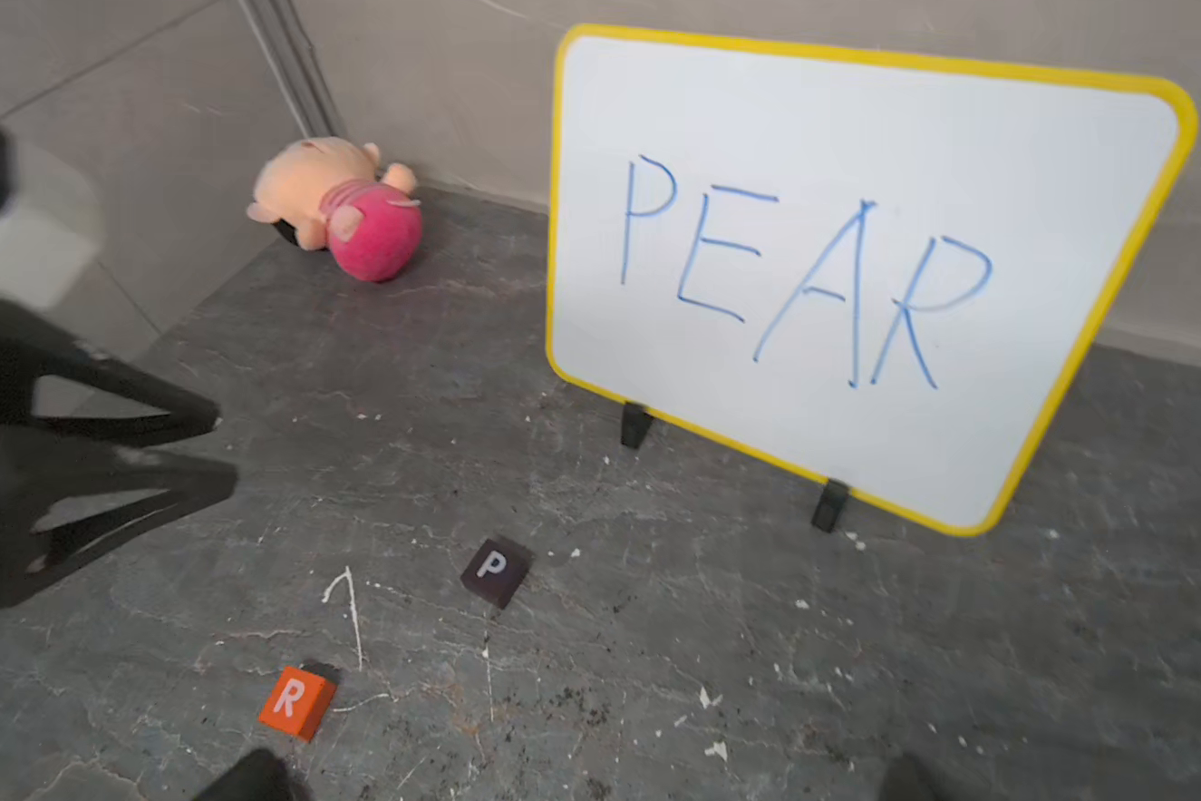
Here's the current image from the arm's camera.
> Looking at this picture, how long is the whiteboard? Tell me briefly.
Roughly 30.2 centimetres at its longest.
